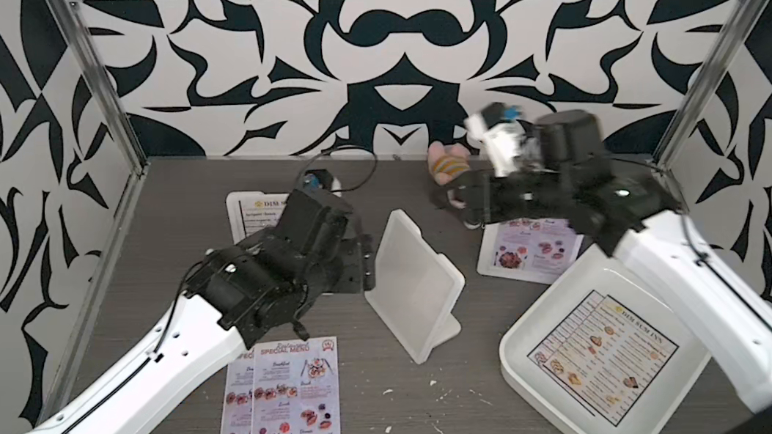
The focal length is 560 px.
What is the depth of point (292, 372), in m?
0.921
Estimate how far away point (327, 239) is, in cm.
54.5
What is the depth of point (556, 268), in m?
0.999
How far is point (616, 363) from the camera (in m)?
0.928
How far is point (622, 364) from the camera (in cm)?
92.5
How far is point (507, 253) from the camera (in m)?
1.004
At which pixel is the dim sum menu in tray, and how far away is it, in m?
(604, 355), 0.932 m
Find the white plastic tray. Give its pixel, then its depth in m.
(589, 354), 0.939 m
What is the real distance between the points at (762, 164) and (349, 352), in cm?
79.1
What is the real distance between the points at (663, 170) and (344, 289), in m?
0.946
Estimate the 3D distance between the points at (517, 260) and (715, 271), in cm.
52.2
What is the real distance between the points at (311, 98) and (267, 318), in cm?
74.0
